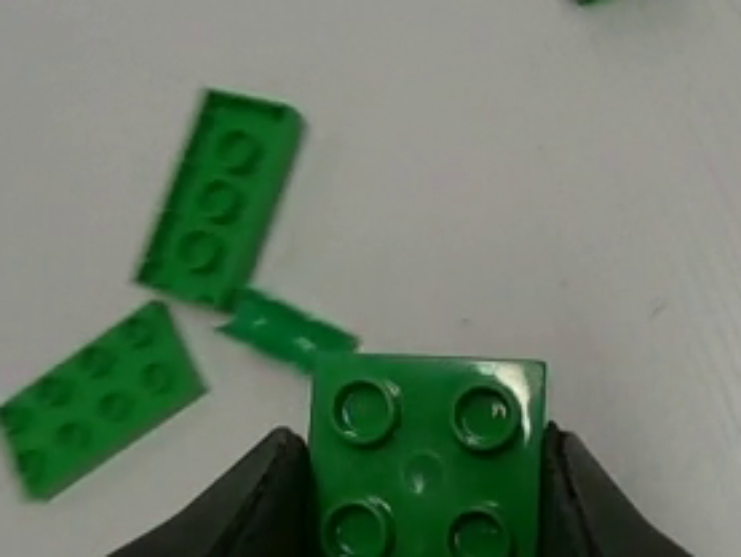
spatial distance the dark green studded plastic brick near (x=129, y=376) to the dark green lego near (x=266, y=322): 4.8 centimeters.
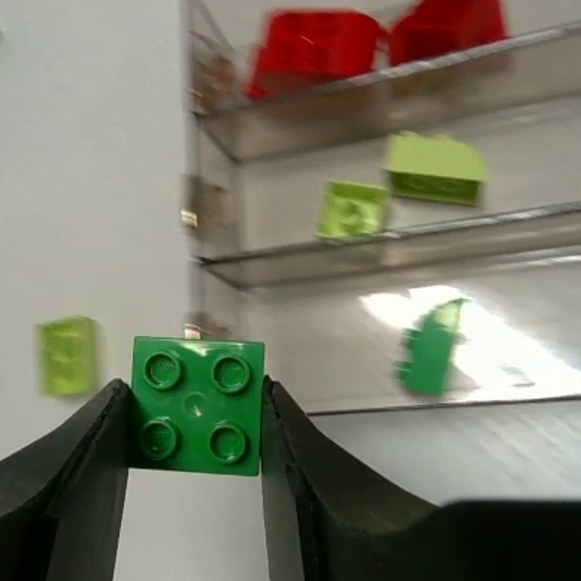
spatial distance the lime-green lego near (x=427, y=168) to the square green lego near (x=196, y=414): 21.1 centimeters.
